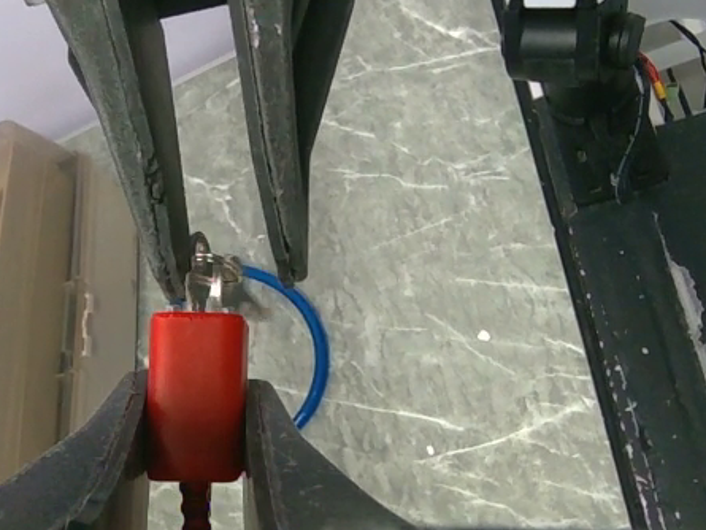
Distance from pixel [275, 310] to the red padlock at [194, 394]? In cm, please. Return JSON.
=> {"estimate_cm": 58}
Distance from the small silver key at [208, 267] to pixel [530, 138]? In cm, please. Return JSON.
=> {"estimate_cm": 57}
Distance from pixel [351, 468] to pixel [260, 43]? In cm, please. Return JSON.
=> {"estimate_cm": 54}
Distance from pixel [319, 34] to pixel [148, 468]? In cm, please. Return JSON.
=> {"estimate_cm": 10}
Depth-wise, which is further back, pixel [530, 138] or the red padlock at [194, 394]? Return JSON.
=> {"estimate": "pixel [530, 138]"}
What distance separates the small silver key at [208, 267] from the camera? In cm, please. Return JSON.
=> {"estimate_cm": 13}
